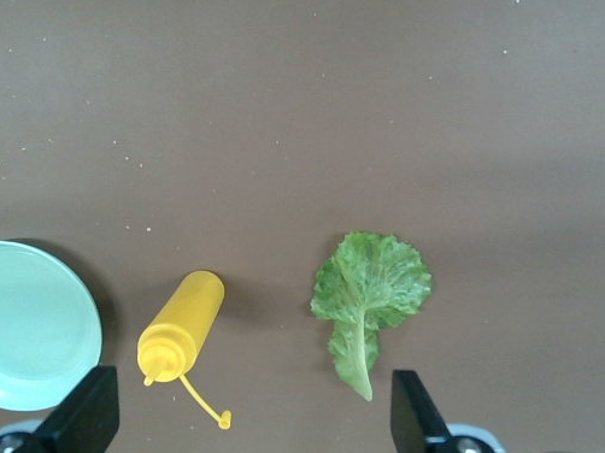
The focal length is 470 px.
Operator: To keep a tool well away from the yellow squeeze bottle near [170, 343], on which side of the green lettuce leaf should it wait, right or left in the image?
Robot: right
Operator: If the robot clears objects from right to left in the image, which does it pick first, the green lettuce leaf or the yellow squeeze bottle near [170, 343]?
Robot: the green lettuce leaf
